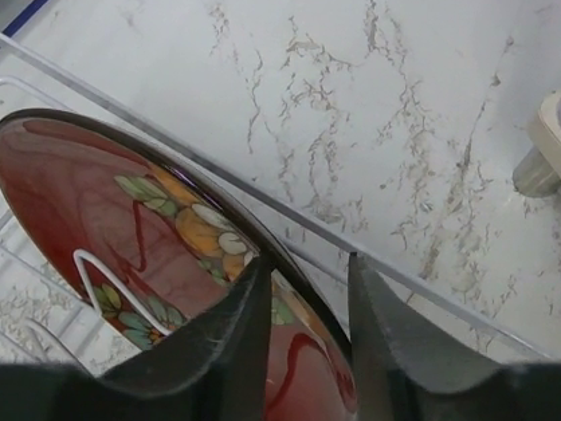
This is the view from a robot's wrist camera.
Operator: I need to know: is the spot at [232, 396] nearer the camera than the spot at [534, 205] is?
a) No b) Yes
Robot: b
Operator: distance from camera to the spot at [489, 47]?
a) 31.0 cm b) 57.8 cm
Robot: a
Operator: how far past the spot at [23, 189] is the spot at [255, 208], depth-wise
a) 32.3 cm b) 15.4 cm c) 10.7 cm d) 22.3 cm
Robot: c
